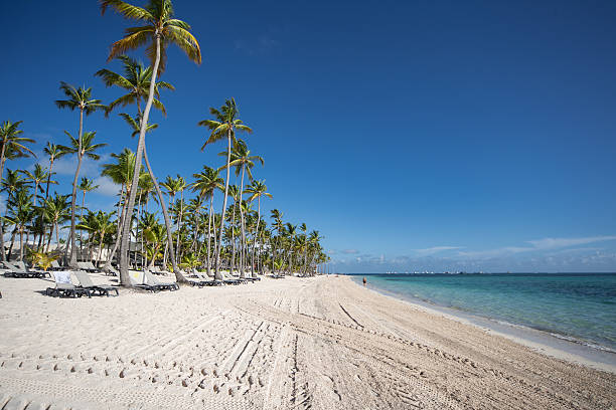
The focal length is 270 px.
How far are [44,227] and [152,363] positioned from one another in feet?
152

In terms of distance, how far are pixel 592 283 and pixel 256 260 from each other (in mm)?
72083

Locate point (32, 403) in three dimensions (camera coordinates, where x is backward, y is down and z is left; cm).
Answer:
(-284, 206, 286)

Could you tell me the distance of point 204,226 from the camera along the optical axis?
47.4 m

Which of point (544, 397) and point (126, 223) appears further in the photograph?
point (126, 223)

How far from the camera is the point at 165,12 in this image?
14.0 metres

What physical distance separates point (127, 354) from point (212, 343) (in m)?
1.53

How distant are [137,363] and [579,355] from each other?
11.2m

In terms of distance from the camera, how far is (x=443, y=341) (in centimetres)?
777

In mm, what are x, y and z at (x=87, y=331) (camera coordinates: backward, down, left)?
(-5613, 2592, 4533)

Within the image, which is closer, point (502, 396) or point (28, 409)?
point (28, 409)

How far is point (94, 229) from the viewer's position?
3284 centimetres

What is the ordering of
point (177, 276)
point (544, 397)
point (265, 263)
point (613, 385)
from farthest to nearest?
point (265, 263) > point (177, 276) > point (613, 385) > point (544, 397)

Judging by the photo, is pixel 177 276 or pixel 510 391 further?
pixel 177 276

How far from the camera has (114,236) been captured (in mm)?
37719

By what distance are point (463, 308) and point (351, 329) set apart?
45.7 ft

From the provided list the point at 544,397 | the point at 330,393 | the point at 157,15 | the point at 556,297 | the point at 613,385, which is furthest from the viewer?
the point at 556,297

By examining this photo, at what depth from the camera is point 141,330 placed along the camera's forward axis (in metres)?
6.00

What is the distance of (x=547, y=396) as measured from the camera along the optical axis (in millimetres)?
4559

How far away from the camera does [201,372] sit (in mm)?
4055

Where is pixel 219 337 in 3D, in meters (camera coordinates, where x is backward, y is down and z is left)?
(-6.04, 2.92, 1.94)

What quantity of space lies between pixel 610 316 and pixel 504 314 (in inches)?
211

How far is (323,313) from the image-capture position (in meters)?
11.0
